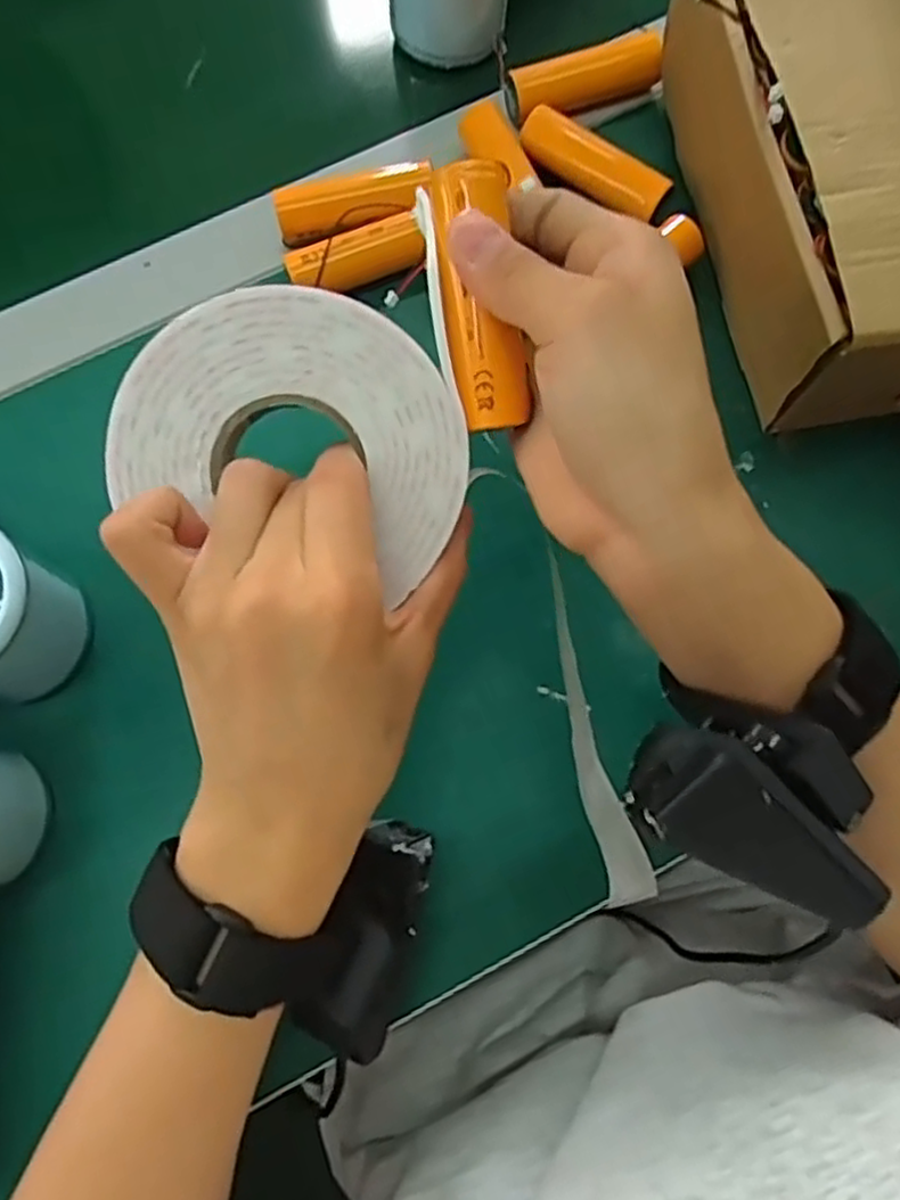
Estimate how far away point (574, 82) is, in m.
0.380
